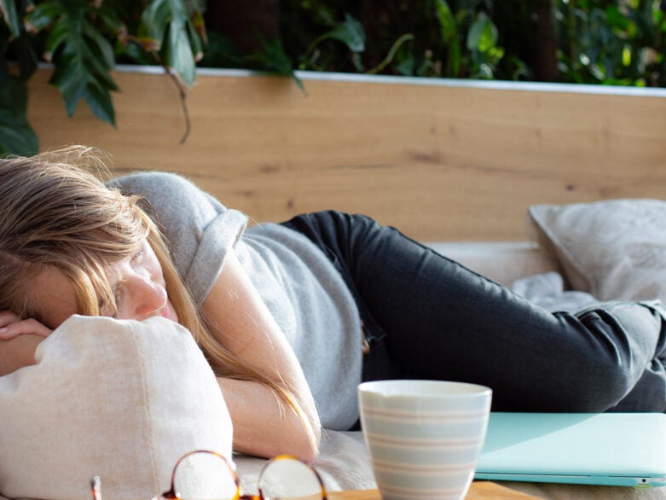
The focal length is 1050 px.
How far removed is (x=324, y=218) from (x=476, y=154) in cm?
98

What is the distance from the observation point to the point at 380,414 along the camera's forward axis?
2.16ft

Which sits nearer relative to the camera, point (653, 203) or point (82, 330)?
point (82, 330)

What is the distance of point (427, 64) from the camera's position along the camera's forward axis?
264 centimetres

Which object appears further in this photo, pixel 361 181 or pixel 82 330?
pixel 361 181

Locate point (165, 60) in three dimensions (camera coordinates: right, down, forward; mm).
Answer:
(-332, -377, 2061)

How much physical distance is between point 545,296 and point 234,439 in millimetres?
1116

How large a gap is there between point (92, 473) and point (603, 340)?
862 millimetres

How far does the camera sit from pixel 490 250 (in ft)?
7.48

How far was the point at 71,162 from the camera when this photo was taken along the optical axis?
1247mm

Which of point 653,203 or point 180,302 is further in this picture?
point 653,203

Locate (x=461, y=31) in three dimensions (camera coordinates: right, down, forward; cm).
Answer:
(36, -62, 299)

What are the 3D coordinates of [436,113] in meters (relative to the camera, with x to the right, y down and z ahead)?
(0.25, -0.33, 2.53)

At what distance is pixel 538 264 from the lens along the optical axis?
228cm

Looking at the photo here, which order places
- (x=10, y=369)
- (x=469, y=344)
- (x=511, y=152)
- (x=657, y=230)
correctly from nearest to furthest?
(x=10, y=369), (x=469, y=344), (x=657, y=230), (x=511, y=152)

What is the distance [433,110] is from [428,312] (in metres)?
1.09

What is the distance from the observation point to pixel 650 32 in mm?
3015

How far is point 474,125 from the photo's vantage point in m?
2.57

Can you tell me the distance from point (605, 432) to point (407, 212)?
1302 mm

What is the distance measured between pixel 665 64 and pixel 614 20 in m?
0.21

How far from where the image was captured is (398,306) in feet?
5.11

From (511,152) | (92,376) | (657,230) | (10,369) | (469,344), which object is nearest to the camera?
(92,376)

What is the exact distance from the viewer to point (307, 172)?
2396mm
